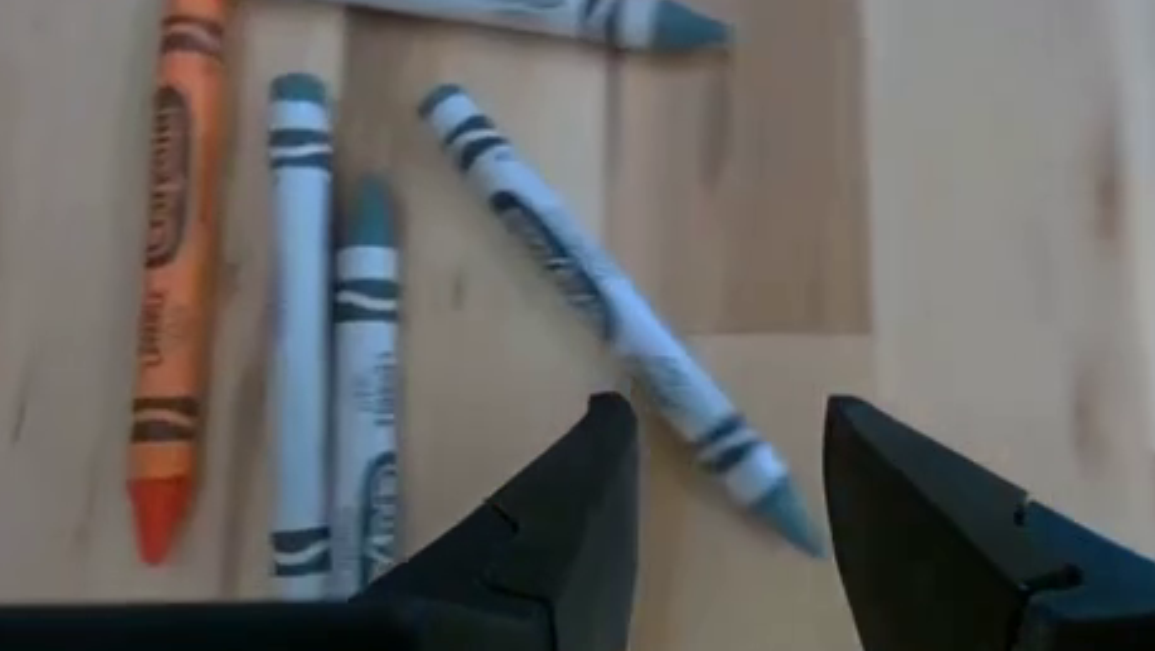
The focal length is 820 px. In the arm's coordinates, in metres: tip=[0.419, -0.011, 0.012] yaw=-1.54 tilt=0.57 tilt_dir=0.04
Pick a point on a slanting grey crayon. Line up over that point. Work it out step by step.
Slanting grey crayon: pixel (601, 304)
Going straight down, the gripper lands at: (735, 433)
Offset right in the picture ≈ -0.020 m
Offset up in the picture ≈ 0.020 m
Picture right, in the arm's axes = (cos(yaw), sin(yaw)) = (cos(-1.54), sin(-1.54)) = (0.031, -1.000)
Picture up, in the arm's axes = (-sin(yaw), cos(yaw)) = (1.000, 0.031)
Move = offset right × picture right + offset up × picture up = -0.020 × (0.031, -1.000) + 0.020 × (1.000, 0.031) = (0.019, 0.021) m
Target = tip + move = (0.419, -0.011) + (0.019, 0.021) = (0.438, 0.010) m
Distance to move = √(0.019² + 0.021²) = 0.028 m
Lined up already (within 0.02 m)? 0.028 ≥ 0.02, so no
